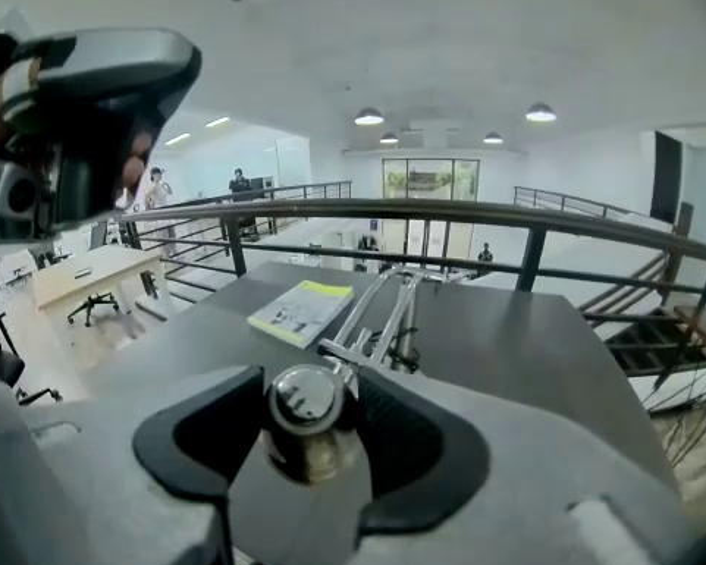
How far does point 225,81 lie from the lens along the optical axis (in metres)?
1.808

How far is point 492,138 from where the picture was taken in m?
4.789

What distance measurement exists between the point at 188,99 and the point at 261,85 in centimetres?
134.3

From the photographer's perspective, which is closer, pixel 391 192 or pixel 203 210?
pixel 203 210

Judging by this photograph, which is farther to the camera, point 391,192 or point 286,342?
point 391,192

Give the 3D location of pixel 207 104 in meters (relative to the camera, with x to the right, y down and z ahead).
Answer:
(-1.665, -2.113, 1.775)

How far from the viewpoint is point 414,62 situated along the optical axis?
9.689 feet

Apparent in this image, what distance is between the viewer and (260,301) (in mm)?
637

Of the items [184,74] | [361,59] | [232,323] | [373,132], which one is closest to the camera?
[184,74]

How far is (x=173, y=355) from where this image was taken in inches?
15.93

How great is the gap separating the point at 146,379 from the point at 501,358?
76.1cm

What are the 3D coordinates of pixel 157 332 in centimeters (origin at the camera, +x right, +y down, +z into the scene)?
(-51.8, 15.2, 45.9)

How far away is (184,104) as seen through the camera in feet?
4.974

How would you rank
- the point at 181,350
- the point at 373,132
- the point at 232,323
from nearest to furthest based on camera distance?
the point at 181,350
the point at 232,323
the point at 373,132

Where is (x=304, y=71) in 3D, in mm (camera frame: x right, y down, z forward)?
(-769, -4031, 3069)

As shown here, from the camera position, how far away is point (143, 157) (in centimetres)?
7.9

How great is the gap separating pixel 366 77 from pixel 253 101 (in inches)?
101.42

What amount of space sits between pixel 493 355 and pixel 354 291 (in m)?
0.422

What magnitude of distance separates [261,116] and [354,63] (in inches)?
83.11

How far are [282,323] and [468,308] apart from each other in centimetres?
51.6

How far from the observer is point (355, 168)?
6.061m

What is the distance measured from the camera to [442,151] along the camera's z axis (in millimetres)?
5613

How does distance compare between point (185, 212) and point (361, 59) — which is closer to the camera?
point (185, 212)
